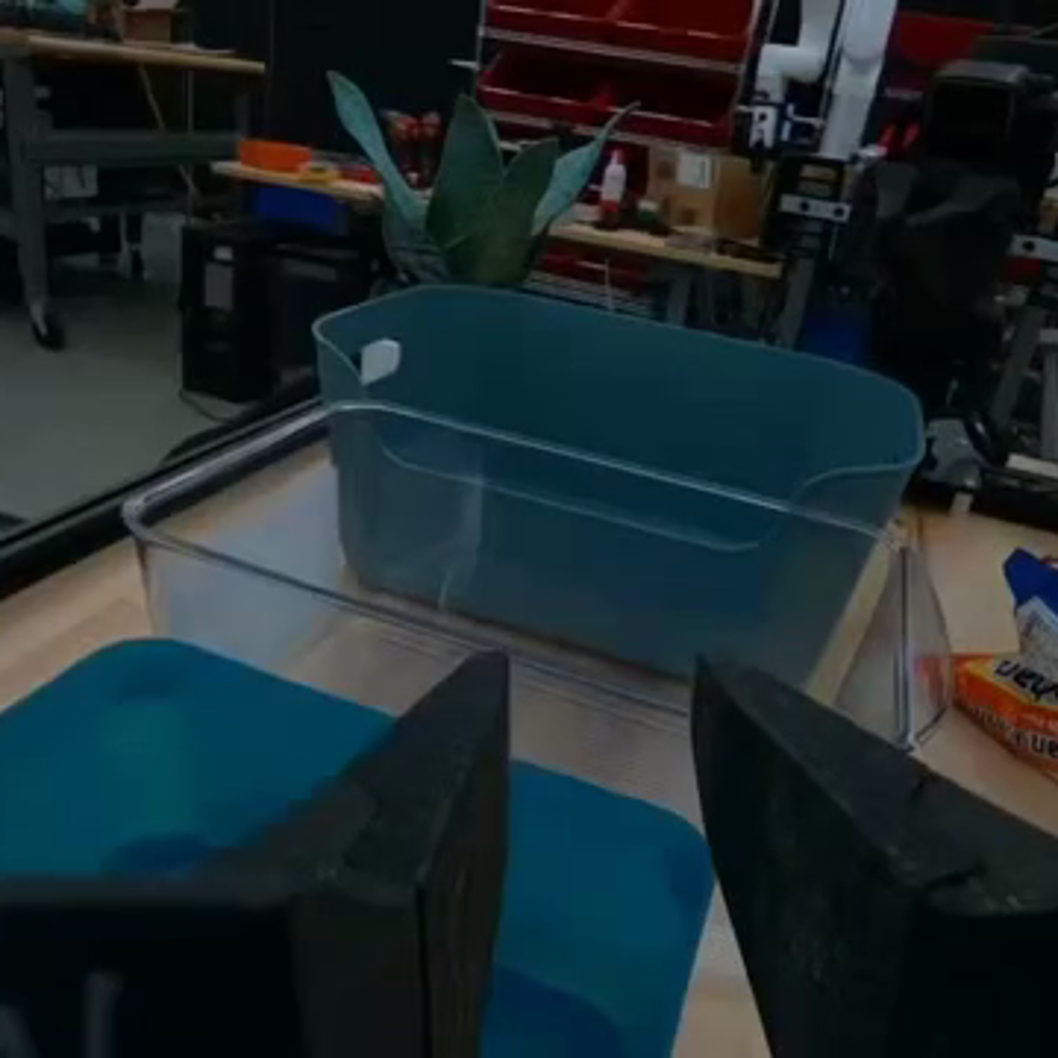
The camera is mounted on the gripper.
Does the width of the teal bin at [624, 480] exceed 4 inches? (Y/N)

Y.

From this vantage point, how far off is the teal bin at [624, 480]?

38.1 centimeters.

